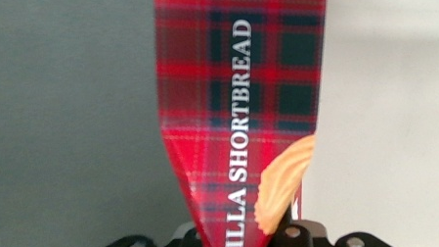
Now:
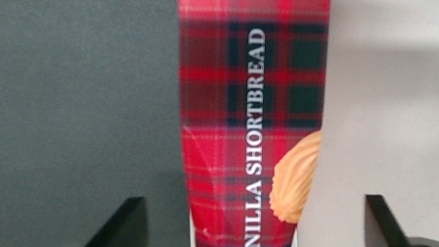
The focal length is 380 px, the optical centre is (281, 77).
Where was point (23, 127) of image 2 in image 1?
[96, 86]
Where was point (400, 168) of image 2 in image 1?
[375, 119]
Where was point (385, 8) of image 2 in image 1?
[367, 0]
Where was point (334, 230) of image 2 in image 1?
[326, 165]
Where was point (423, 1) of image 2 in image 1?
out of view
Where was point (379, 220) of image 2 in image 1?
on the gripper
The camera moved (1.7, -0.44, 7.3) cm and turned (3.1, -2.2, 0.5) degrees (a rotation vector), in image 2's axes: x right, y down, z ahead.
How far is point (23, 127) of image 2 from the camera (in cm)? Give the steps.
Same point in image 1: (96, 86)
Lens distortion: small
Corrected for the turn = (96, 86) rotated by (-3.1, 2.2, -0.5) degrees = (113, 108)
Parallax in x = 113 − 23 = 90 px
Pixels from centre = 113 − 281 = -168 px
Depth = (focal length × move right − pixels from centre × move ahead) ÷ parallax = (380 × 1.7 − (-168) × 7.3) ÷ 90 = (646 − (-1226.4)) ÷ 90 = 1872.4 ÷ 90 = 20.8 cm
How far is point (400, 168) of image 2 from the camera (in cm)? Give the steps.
Same point in image 1: (375, 119)
Lens distortion: small
Corrected for the turn = (375, 119) rotated by (-3.1, 2.2, -0.5) degrees = (392, 140)
Parallax in y = 140 − 168 = -28 px
Pixels from centre = 140 − 77 = 63 px
Depth = (focal length × move down − pixels from centre × move ahead) ÷ parallax = (380 × (-0.44) − 63 × 7.3) ÷ (-28) = (-167.2 − 459.9) ÷ (-28) = -627.1 ÷ (-28) = 22.4 cm
